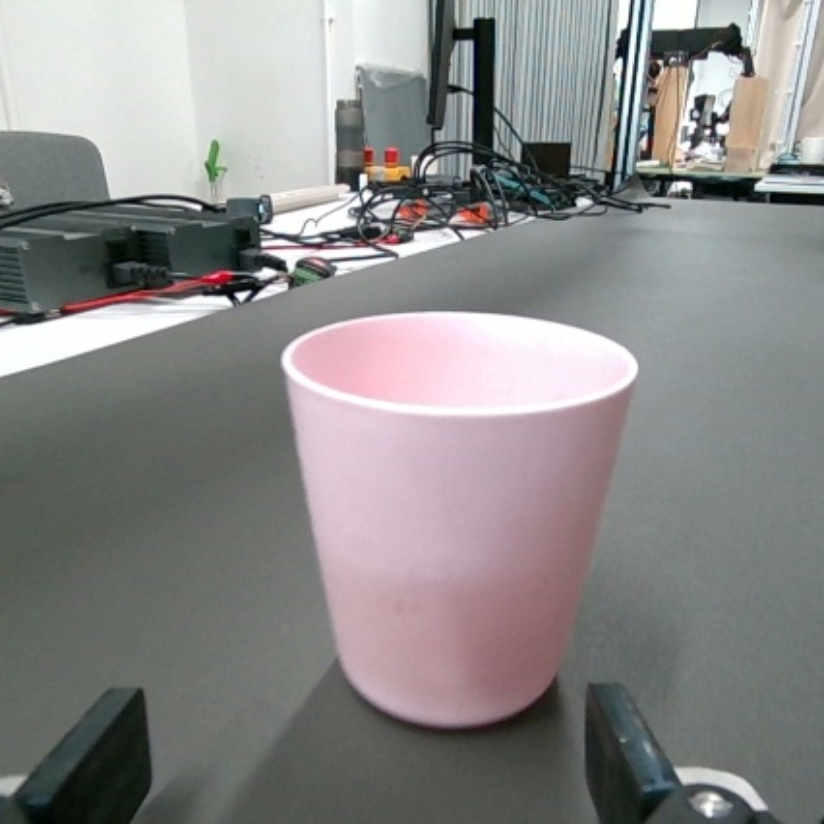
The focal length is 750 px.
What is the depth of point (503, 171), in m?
1.388
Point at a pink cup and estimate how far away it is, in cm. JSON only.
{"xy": [457, 434], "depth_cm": 12.9}
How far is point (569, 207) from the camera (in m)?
1.406
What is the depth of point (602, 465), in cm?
14.7
